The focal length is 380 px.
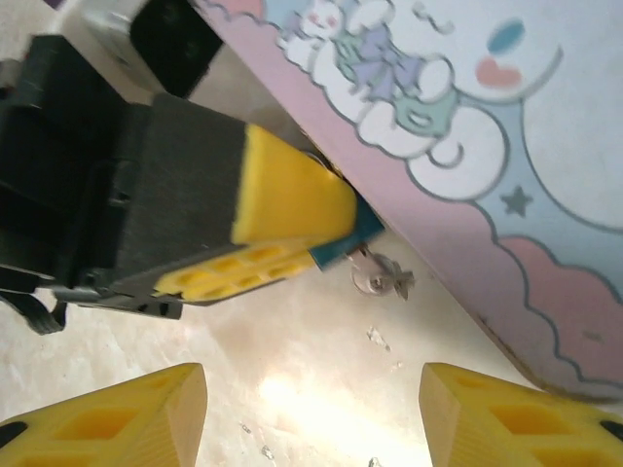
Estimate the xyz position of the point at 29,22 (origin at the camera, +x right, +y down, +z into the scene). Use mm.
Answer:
(-274, -209, 369)

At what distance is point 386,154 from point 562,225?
0.039 meters

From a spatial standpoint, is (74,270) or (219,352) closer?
(74,270)

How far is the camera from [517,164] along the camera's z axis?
0.247 ft

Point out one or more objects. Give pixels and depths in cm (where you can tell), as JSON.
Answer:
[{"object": "small silvery key", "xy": [380, 277]}, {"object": "blue padlock", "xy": [343, 246], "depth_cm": 11.9}, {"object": "beige marble-look table", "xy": [293, 361], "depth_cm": 18.5}, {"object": "tin box", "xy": [506, 127], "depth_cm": 7.7}]

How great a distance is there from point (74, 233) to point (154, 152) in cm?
3.4

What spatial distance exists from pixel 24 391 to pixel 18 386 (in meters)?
0.011

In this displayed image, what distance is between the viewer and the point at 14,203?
0.327 feet

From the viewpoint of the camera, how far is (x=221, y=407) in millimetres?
201

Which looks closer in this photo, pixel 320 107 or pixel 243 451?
pixel 320 107

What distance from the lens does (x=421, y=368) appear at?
157 mm

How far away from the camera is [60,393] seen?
26.7cm

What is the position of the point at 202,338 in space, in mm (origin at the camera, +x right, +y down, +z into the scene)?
(-61, 56, 213)

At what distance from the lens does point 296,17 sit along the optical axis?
109 mm

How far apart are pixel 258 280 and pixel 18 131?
0.266 ft

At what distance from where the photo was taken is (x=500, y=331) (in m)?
0.076

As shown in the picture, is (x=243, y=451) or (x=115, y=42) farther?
(x=243, y=451)

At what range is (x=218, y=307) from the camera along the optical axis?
0.693 feet
